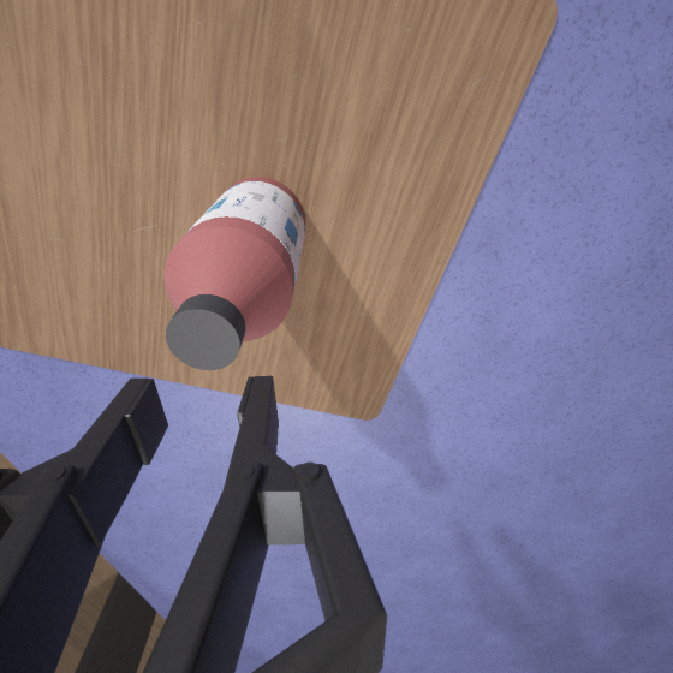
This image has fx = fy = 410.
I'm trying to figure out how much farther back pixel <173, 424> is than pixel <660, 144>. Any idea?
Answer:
Looks like 14.0 centimetres.
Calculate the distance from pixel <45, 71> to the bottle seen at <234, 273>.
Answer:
approx 20.2 centimetres
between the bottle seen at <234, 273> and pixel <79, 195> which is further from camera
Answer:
Probably pixel <79, 195>.
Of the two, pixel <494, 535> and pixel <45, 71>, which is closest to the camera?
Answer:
Pixel <45, 71>, I think.
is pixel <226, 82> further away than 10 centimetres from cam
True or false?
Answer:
True
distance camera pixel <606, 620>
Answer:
Estimated at 65.0 centimetres.
